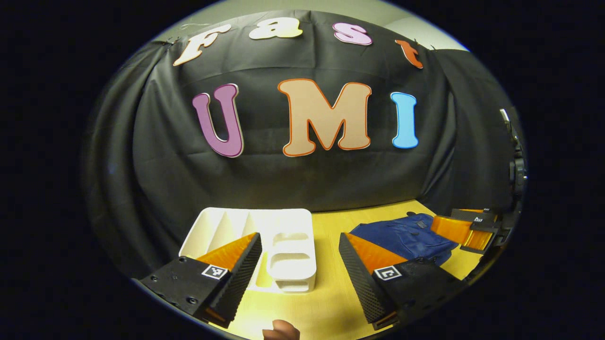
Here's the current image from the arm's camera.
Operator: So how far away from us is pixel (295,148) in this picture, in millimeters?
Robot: Maybe 531 millimeters.
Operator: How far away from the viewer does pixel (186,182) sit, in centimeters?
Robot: 55.0 centimeters or so.
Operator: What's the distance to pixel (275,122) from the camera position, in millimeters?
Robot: I'd estimate 498 millimeters.
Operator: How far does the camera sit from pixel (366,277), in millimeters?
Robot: It's roughly 65 millimeters from the lens.
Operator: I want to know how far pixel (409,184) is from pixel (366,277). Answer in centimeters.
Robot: I'd say 75.9 centimeters.
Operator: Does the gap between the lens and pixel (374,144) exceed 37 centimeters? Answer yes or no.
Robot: yes
